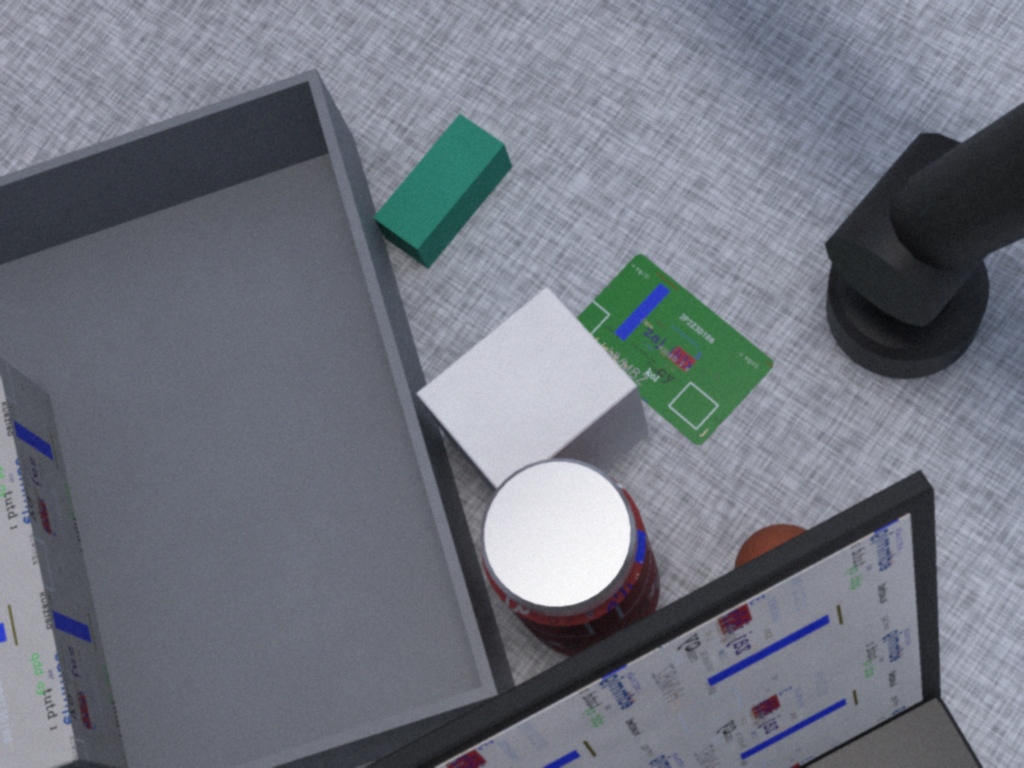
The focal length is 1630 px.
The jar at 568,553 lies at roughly 0.622 metres from the camera.
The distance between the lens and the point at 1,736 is 0.691 metres.
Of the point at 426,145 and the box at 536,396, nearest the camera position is the box at 536,396.
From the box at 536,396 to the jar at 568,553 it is 0.090 metres.
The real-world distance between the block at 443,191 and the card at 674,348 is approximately 0.133 metres.
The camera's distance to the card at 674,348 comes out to 0.767 metres.
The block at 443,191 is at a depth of 0.779 metres.
